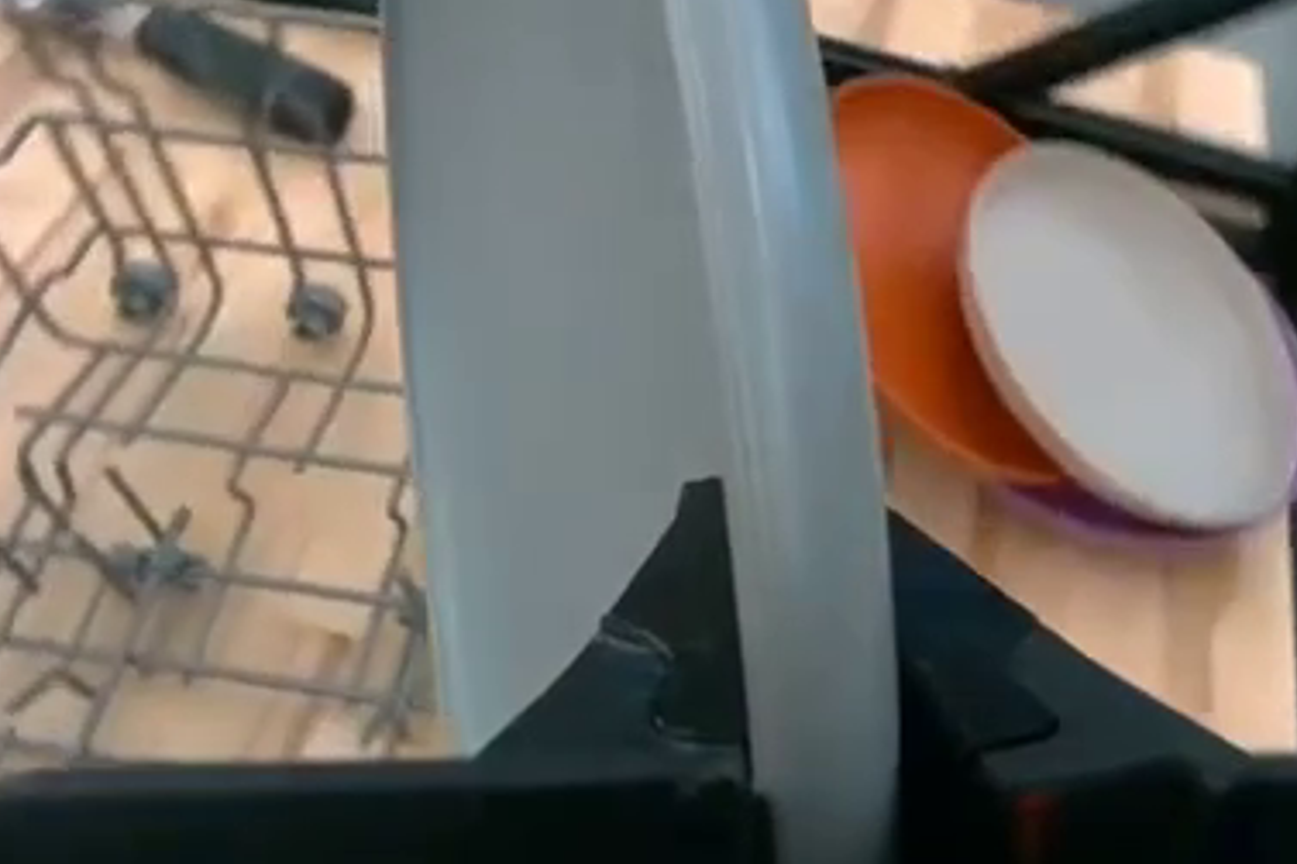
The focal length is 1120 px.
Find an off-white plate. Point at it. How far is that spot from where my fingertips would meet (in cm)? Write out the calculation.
Where the fingertips would meet: at (786, 545), depth ≈ 11.0 cm
Off-white plate: at (1123, 321), depth ≈ 51.2 cm
Forward = object depth - fingertip depth = 51.2 - 11.0 = 40.2 cm
Right of the fingertips ≈ 19.3 cm
Down from the fingertips ≈ -3.2 cm
Total distance = √(forward² + right² + down²) = √(40.2² + 19.3² + (-3.2)²) = 44.7 cm
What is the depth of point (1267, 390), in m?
0.51
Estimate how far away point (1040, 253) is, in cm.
50.3
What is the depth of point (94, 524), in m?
0.43
